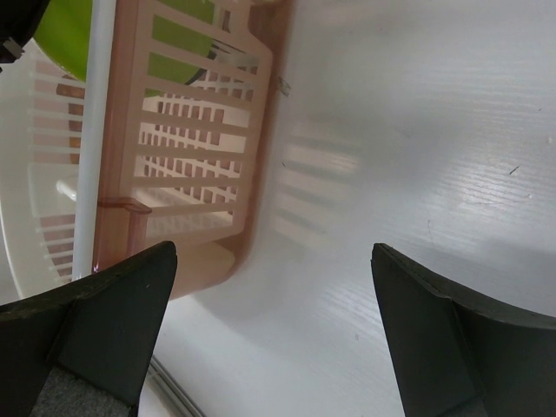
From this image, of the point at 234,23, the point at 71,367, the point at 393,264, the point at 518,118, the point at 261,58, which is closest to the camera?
the point at 71,367

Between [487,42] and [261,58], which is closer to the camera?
[487,42]

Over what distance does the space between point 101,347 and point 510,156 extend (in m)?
0.22

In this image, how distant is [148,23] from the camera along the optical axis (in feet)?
0.64

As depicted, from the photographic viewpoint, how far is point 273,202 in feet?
1.06

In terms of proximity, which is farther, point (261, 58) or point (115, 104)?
point (261, 58)

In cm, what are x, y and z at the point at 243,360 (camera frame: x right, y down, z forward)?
(-4.4, 16.2, 35.6)

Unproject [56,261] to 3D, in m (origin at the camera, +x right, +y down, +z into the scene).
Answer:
(-0.249, 0.061, 0.366)

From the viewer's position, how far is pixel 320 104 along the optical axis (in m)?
0.28

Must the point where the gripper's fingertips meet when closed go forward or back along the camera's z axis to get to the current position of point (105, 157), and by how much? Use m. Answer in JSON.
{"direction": "forward", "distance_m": 0.046}

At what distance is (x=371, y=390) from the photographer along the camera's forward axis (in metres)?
0.26

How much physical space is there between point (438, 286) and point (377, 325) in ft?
0.57

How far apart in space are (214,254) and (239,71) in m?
0.15

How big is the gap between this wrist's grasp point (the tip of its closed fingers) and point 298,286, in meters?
0.16

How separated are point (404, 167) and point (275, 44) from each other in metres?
0.16

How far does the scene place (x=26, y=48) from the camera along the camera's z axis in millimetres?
397

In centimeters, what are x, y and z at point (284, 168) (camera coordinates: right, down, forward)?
(-0.1, -3.5, 31.4)

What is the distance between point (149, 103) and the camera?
213 mm

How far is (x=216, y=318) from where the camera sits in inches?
15.20

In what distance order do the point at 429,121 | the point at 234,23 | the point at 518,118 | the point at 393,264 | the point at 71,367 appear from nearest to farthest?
the point at 71,367 < the point at 393,264 < the point at 518,118 < the point at 429,121 < the point at 234,23

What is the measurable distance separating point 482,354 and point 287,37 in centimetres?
30.1

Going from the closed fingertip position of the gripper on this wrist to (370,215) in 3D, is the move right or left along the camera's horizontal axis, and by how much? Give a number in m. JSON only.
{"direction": "right", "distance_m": 0.069}

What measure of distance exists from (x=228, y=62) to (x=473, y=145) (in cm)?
18.1

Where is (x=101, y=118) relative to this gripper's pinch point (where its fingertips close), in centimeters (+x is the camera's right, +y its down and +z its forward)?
(-9.7, -6.8, 4.0)

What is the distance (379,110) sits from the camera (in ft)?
0.82

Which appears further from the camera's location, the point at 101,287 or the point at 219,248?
the point at 219,248

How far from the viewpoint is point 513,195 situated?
193mm
